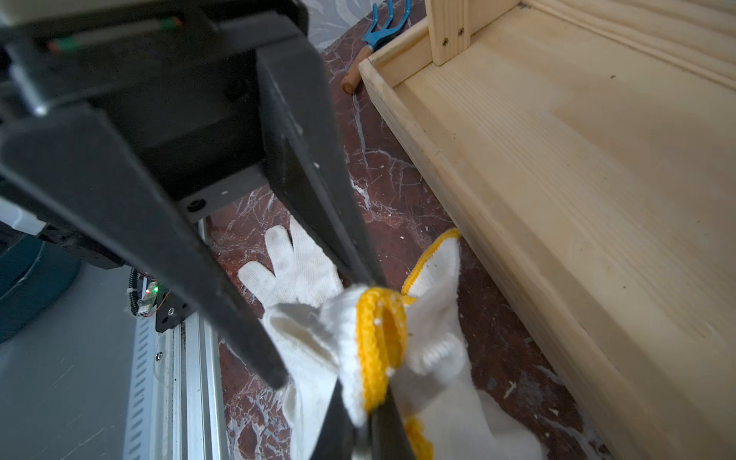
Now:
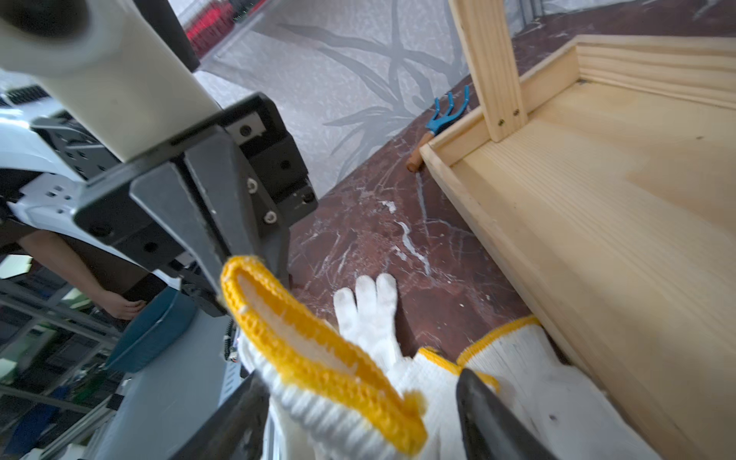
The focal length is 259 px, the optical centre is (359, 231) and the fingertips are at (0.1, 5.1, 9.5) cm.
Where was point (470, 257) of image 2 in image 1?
[410, 189]
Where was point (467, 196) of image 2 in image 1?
[412, 122]
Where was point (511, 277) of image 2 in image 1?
[450, 208]
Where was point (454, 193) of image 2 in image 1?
[398, 118]
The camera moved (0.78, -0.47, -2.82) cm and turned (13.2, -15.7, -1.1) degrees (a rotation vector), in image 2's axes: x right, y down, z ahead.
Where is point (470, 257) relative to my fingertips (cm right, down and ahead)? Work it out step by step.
Same point in image 1: (410, 189)
Lens distortion: small
With the camera's turn undone = (410, 189) rotated by (-13.2, 15.7, 1.1) degrees = (490, 250)
Disparity in x = 490 - 470 = 20 px
Pixels from centre = 490 - 359 = 131 px
Depth = (focal length * move right - pixels from centre * move ahead) / disparity = (259 * 0.78 - 131 * (-2.82)) / 20 = (202.02 - (-369.42)) / 20 = 571.44 / 20 = 28.6 cm
Right of the camera ≈ 12.2 cm
Down from the camera ≈ 2.6 cm
From the fingertips = (right, down, depth) - fingertips = (12.2, 2.6, 28.6) - (0.1, 5.1, 9.5) = (12.1, -2.5, 19.1) cm
Would closing now pinch that exact spot? no
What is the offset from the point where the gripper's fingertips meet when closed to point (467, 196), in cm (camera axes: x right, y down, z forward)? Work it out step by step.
Same point in image 1: (412, 122)
Lens distortion: small
With the camera's turn undone = (412, 122) rotated by (-13.2, 15.7, 1.1) degrees = (488, 182)
Disparity in x = 488 - 467 = 21 px
Pixels from centre = 488 - 359 = 129 px
Depth = (focal length * move right - pixels from centre * move ahead) / disparity = (259 * 0.78 - 129 * (-2.82)) / 21 = (202.02 - (-363.78)) / 21 = 565.8 / 21 = 26.9 cm
Right of the camera ≈ 11.2 cm
Down from the camera ≈ -3.5 cm
From the fingertips = (right, down, depth) - fingertips = (11.2, -3.5, 26.9) - (0.1, 5.1, 9.5) = (11.1, -8.6, 17.4) cm
Would closing now pinch that exact spot? no
